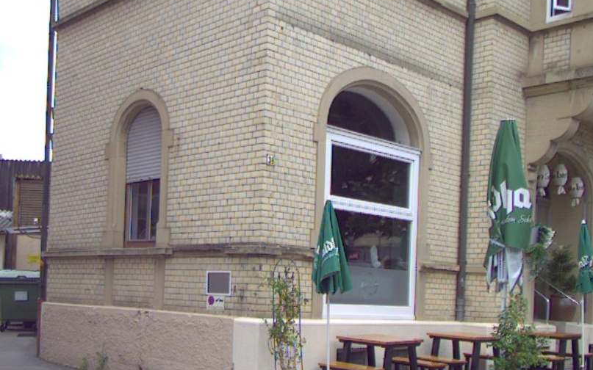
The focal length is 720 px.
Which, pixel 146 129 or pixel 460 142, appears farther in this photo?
pixel 460 142

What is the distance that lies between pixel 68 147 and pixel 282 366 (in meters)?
5.42

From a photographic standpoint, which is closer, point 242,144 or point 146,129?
point 242,144

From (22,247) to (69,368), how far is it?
1254cm

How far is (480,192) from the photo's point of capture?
11.9 meters

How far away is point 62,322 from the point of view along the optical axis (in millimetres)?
10952

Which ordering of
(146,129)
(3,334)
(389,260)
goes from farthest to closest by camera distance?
1. (3,334)
2. (389,260)
3. (146,129)

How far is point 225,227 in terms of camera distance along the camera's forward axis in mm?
9007

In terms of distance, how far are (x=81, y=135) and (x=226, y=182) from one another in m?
3.48

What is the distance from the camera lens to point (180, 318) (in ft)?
30.1

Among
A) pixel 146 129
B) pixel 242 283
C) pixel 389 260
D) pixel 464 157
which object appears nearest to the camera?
pixel 242 283

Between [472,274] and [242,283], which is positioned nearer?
[242,283]

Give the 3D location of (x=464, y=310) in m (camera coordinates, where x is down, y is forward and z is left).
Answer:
(1.89, 11.84, -2.54)

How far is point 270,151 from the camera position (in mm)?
8912

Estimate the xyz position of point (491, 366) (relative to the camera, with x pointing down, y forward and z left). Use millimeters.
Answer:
(2179, 9434, -2353)

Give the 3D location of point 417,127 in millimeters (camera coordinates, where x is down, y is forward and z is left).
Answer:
(-788, 11392, -1710)

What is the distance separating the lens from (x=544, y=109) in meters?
12.7

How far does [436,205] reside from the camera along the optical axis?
11725 millimetres

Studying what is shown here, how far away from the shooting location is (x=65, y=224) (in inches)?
447

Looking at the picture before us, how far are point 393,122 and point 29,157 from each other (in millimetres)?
19910

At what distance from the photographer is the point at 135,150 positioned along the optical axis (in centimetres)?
1063

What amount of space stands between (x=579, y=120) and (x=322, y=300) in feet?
27.3

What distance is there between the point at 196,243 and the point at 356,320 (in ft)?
7.85
